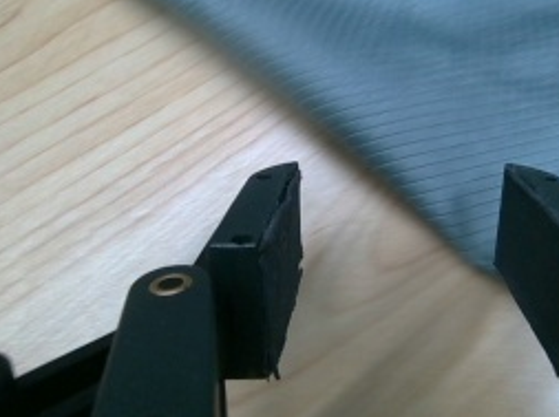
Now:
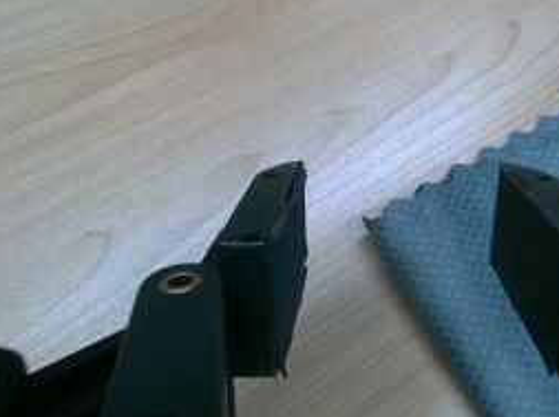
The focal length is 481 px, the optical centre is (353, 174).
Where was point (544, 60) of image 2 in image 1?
out of view
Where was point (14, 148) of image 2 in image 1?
out of view
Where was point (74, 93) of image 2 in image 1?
out of view
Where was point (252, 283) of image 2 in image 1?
on the gripper
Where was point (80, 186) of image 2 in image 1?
out of view
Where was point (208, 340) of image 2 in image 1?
on the gripper
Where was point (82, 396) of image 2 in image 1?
on the gripper
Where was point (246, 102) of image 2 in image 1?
out of view
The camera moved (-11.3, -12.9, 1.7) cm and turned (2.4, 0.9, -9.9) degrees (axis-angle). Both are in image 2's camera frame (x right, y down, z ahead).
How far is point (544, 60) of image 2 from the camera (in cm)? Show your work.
In image 1: out of view, so can't triangulate
Depth ≈ 18.7 cm
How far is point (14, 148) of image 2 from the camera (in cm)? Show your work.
In image 1: out of view, so can't triangulate
Depth ≈ 15.4 cm
